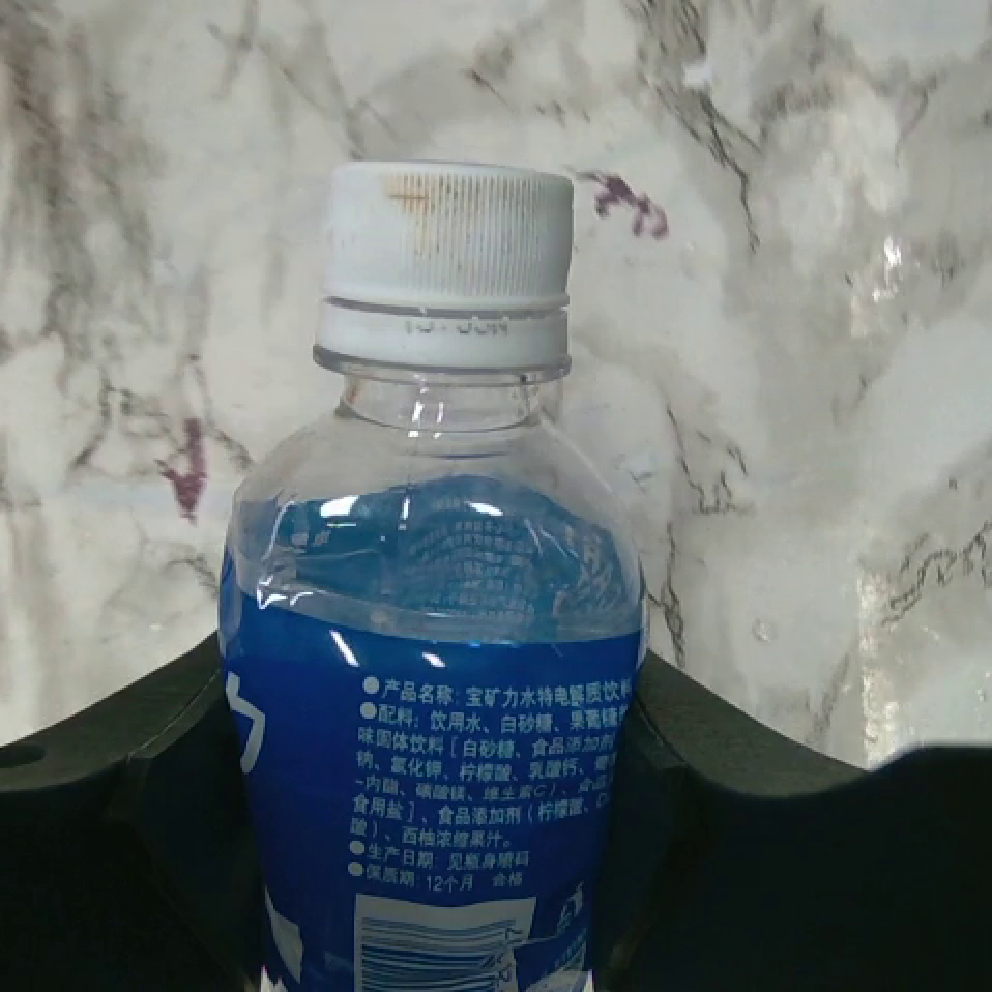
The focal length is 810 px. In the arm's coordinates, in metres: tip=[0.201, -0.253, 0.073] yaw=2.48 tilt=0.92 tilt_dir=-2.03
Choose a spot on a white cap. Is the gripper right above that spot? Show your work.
White cap: at (456, 247)
Where the gripper would land: (503, 584)
Offset right in the image ~ 0.022 m (measured in the arm's xy plane; from this camera angle, the point appears left of the landing spot)
Offset up in the image ~ 0.045 m
Image right, in the arm's axes = (cos(yaw), sin(yaw)) = (cos(2.48), sin(2.48)) = (-0.789, 0.614)
Image up, in the arm's axes = (-sin(yaw), cos(yaw)) = (-0.614, -0.789)
Move = offset right * image right + offset up * image up = 0.022 * (-0.789, 0.614) + 0.045 * (-0.614, -0.789) = (-0.045, -0.022) m
Target = tip + move = (0.201, -0.253) + (-0.045, -0.022) = (0.156, -0.275) m
Length of the move = sqrt((-0.045)**2 + (-0.022)**2) = 0.050 m
Lined up (within 0.02 m)? 0.050 >= 0.02, so no
